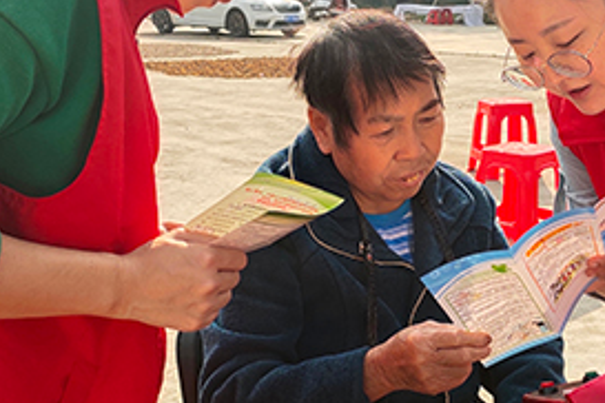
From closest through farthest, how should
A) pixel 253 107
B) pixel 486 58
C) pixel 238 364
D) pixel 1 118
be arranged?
pixel 1 118 → pixel 238 364 → pixel 253 107 → pixel 486 58

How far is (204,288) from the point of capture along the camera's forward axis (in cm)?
106

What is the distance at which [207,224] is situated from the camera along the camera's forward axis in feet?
3.51

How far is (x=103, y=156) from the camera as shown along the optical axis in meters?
0.95

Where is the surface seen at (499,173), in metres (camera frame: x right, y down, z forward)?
(1.25, -0.17, 5.66)

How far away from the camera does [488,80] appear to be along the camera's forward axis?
37.1 ft

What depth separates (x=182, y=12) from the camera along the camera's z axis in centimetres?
131

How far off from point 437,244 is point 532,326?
0.37 metres

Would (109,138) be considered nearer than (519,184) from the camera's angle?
Yes

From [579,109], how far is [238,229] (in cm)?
76

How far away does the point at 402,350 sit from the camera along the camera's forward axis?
136 centimetres

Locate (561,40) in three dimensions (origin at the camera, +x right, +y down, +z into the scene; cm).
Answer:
(43, -26, 145)

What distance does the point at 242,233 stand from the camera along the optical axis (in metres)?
1.09

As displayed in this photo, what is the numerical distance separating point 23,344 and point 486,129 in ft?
17.1

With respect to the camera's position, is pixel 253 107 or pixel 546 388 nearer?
pixel 546 388

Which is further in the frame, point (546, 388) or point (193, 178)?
point (193, 178)

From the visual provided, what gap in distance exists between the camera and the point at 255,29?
18712 millimetres

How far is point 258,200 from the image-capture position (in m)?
1.04

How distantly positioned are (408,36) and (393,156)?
0.72 feet

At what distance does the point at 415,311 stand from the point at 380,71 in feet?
1.43

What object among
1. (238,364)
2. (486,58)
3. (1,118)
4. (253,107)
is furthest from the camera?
(486,58)

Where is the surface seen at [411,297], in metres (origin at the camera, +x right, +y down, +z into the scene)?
(0.20, 0.18, 1.65)

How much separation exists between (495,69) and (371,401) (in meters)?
11.6
